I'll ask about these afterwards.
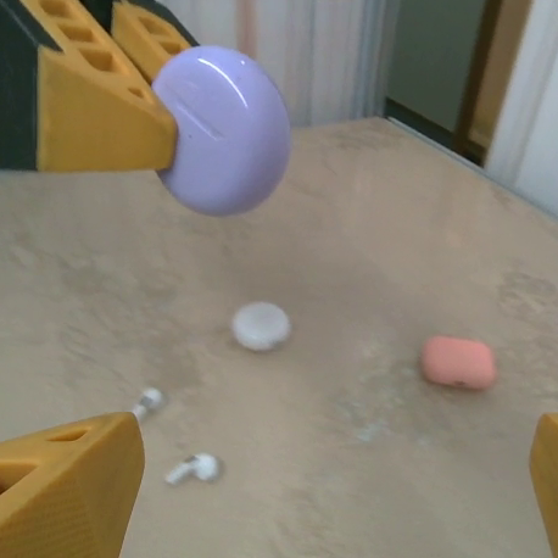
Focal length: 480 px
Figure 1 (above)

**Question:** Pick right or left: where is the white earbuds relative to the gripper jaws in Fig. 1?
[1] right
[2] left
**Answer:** [2]

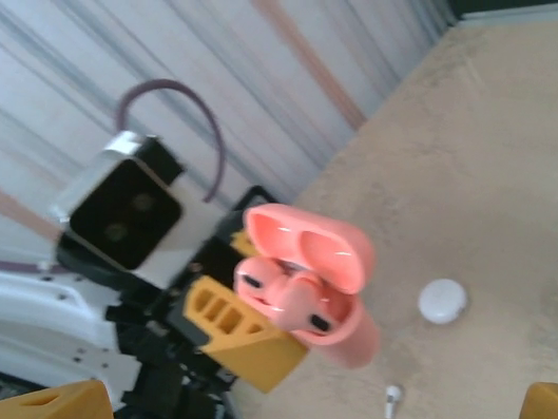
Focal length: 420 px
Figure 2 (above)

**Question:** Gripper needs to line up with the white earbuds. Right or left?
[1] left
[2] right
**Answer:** [2]

